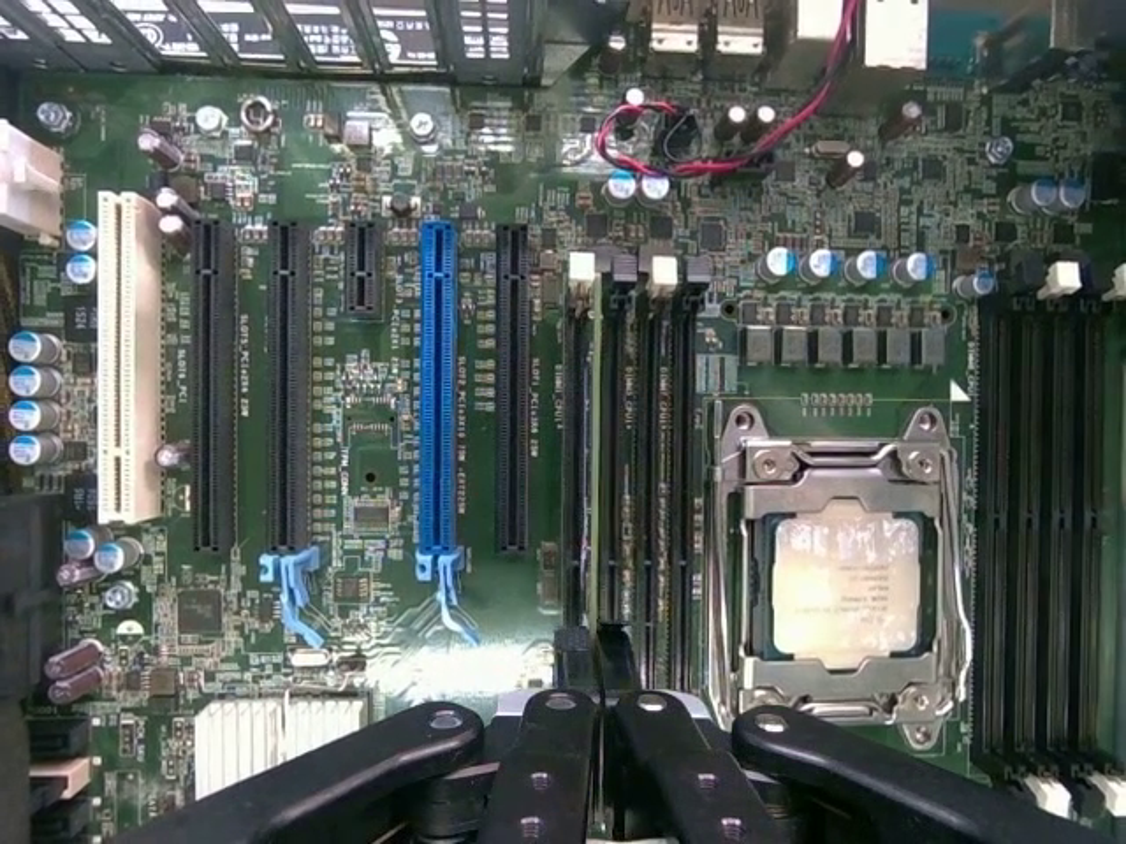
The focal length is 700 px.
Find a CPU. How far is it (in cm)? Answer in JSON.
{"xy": [848, 588], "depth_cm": 19.9}
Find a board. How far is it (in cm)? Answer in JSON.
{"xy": [352, 473], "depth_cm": 19.6}
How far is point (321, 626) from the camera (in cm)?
19.6
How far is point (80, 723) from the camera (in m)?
0.190
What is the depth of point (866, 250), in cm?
20.5
